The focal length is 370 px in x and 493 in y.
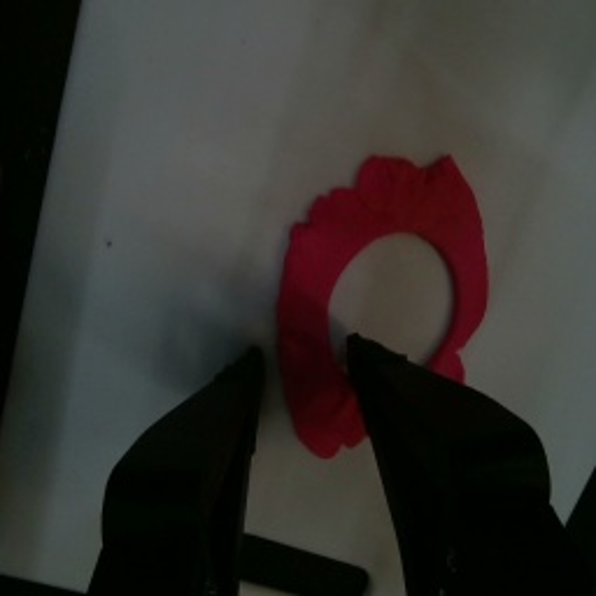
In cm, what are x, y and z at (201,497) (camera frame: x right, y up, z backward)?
(-1.9, -2.8, -7.0)

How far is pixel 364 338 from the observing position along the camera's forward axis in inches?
5.53

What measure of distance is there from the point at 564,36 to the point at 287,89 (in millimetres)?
102

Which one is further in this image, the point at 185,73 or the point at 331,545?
the point at 331,545

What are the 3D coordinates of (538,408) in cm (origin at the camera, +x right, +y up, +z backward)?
(10.9, -3.6, -16.5)

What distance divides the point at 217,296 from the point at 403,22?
0.314ft

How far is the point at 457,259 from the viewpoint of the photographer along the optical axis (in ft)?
0.457

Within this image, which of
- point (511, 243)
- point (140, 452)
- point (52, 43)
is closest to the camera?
point (140, 452)

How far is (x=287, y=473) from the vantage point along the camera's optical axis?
153 mm

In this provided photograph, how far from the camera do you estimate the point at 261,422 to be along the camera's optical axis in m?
0.146

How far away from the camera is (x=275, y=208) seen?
0.421 ft

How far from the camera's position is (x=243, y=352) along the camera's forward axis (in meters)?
0.138

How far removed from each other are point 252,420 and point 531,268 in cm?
12.1

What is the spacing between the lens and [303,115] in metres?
0.124

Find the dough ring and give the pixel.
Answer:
[401,192]

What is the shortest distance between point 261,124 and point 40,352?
3.88 inches

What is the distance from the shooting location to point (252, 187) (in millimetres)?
126

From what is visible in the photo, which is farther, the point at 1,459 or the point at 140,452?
the point at 1,459
